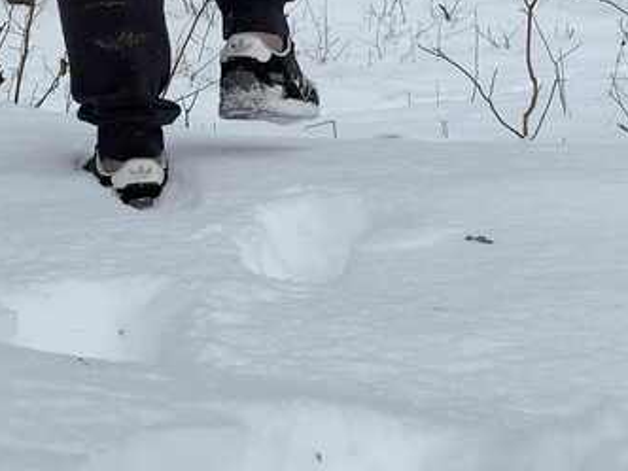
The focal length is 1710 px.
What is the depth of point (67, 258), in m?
1.787
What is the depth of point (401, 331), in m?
1.604
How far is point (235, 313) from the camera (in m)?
1.644
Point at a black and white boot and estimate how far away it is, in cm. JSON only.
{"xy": [263, 82], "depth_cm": 223.1}
